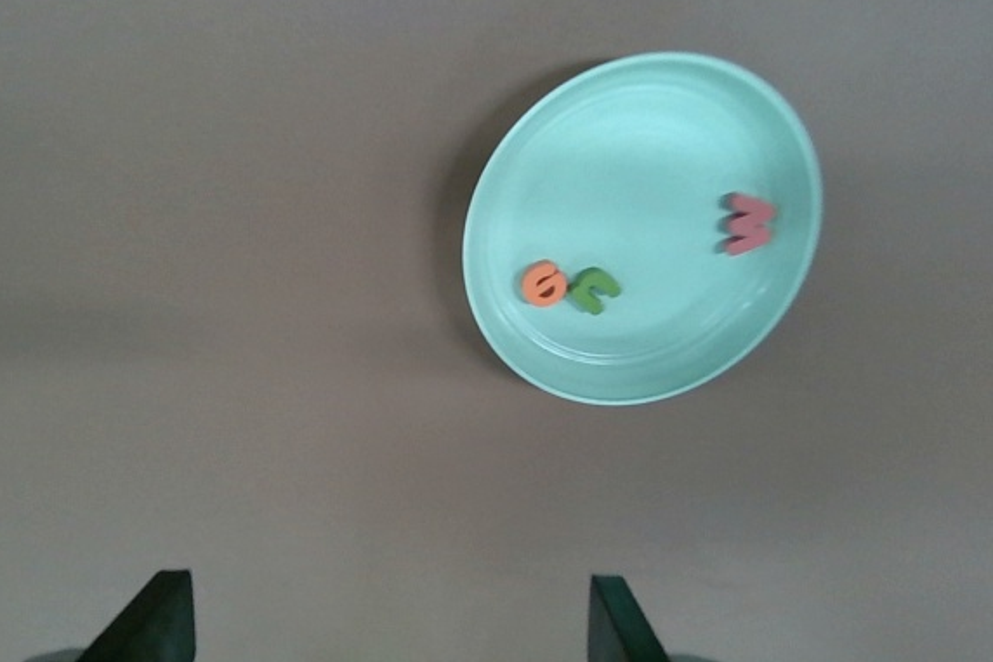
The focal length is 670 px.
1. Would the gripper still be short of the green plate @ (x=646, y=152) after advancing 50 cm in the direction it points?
no
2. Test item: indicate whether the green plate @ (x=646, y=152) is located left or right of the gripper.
For the green plate @ (x=646, y=152), it's right.
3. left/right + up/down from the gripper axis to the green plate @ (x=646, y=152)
It's 12.5 cm to the right and 14.1 cm up.
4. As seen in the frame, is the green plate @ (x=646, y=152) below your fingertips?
No.
